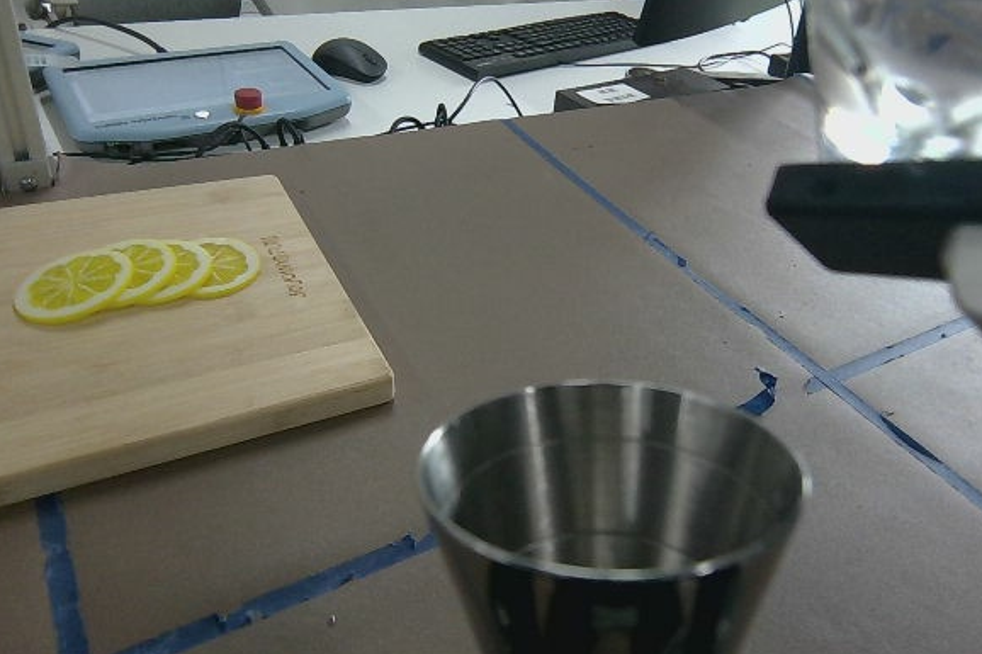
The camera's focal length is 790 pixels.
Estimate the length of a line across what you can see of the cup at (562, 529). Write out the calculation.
Real size: about 6.0 cm
Edge pixels: (434, 529), (790, 529)
Apparent size = 790 - 434 = 356 px
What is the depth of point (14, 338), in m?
0.39
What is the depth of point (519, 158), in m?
0.67
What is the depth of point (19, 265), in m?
0.44
